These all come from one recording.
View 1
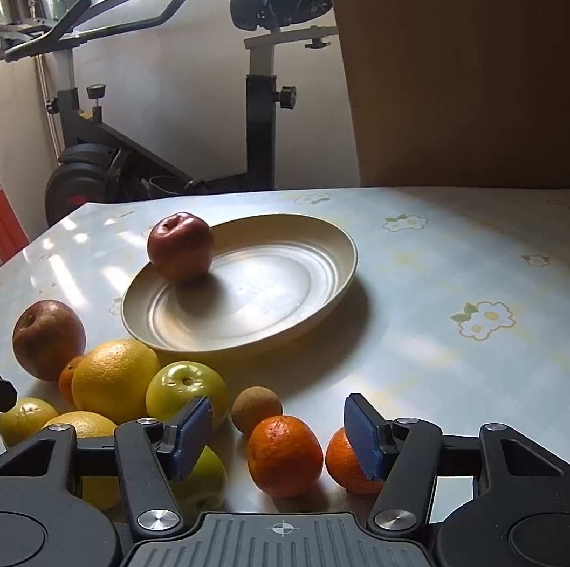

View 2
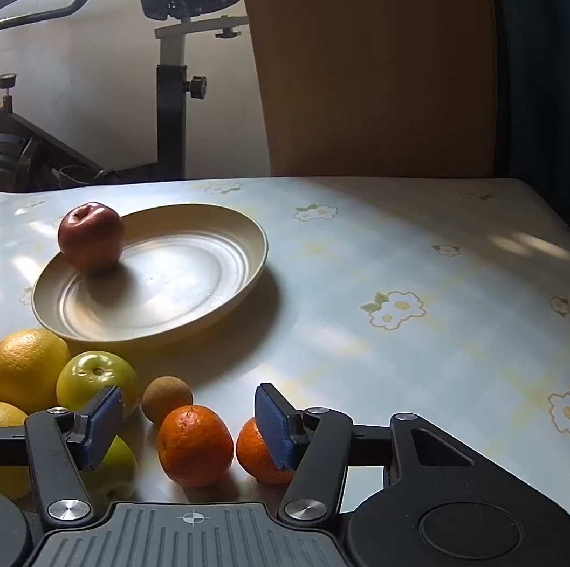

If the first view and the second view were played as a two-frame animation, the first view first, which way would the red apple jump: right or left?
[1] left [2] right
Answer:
1
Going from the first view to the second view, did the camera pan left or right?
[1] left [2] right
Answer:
2
